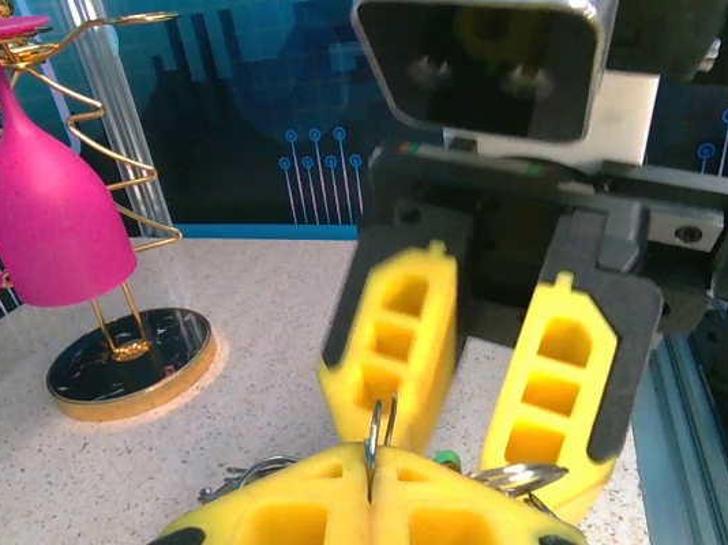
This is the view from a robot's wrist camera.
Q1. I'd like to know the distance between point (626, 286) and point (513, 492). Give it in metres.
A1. about 0.051 m

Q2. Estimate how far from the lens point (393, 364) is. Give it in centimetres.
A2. about 12.4 cm

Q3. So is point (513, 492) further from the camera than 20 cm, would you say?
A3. no

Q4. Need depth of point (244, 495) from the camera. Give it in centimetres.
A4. about 7.2 cm

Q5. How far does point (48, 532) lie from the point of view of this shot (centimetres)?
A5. about 35.9 cm

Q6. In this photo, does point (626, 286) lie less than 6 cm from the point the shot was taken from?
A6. no

